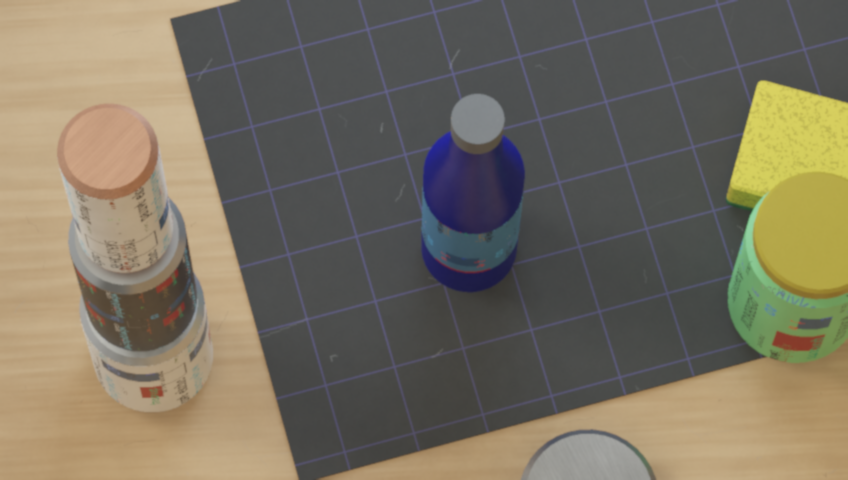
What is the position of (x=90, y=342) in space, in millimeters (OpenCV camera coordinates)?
(-197, 60, 2045)

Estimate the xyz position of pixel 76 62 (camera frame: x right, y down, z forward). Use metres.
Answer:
(-0.222, -0.113, 2.212)

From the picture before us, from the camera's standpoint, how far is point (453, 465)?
213.1 cm

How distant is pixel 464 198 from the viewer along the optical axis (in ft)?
6.615

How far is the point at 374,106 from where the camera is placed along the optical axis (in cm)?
220.2

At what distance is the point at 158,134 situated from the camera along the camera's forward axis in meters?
2.197

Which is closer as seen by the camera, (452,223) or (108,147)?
(108,147)

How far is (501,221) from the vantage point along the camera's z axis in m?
2.047

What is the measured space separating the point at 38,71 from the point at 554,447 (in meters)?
0.415

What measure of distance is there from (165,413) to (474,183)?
0.271 metres

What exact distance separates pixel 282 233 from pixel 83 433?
0.177m

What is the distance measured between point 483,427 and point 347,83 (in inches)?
9.52

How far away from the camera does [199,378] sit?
211.9cm

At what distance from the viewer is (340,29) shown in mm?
2218

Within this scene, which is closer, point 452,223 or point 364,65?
point 452,223

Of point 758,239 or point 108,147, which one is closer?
point 108,147

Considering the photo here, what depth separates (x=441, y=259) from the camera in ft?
6.952

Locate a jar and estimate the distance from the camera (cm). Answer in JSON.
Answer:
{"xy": [794, 270], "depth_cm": 202.2}
